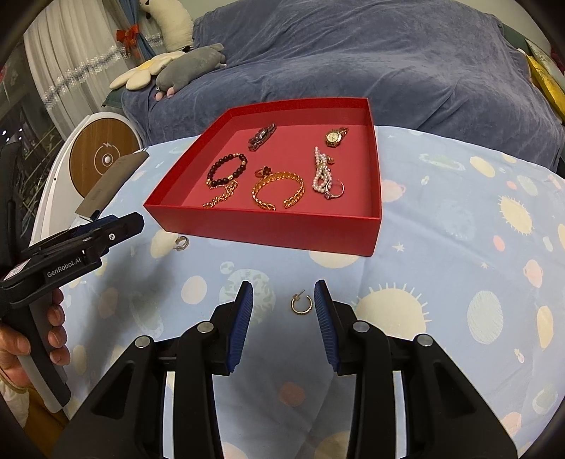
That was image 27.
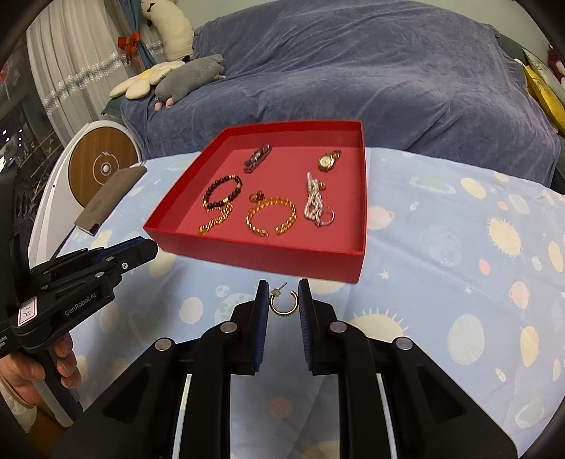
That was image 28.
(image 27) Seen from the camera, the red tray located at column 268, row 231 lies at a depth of 18.1 cm.
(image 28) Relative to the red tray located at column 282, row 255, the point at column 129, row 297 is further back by 4.1 cm.
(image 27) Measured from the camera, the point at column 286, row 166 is 27.2 cm away.
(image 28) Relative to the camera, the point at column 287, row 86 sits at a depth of 67.2 cm.
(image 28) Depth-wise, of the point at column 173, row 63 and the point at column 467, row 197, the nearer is the point at column 467, row 197.
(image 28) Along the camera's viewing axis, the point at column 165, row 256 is 25.1 cm out.
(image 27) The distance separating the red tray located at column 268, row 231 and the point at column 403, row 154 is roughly 20.4 cm.
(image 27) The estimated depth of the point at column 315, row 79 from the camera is 60.1 cm.
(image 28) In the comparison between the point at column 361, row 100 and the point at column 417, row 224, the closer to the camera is the point at column 417, row 224.
